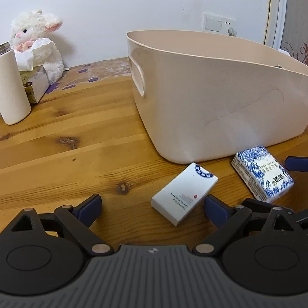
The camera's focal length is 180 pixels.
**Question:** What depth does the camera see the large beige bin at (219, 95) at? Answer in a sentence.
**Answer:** That's 119 millimetres.

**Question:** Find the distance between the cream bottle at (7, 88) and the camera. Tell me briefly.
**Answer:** Depth: 210 millimetres.

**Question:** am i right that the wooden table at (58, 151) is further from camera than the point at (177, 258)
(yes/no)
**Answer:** yes

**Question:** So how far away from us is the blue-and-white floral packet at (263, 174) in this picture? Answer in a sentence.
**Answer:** That's 152 millimetres.

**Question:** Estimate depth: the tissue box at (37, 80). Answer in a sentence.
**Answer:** Its depth is about 298 millimetres.

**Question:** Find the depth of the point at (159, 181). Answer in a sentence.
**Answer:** It's about 174 millimetres away.

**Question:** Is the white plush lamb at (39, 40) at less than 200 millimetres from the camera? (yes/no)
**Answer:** no

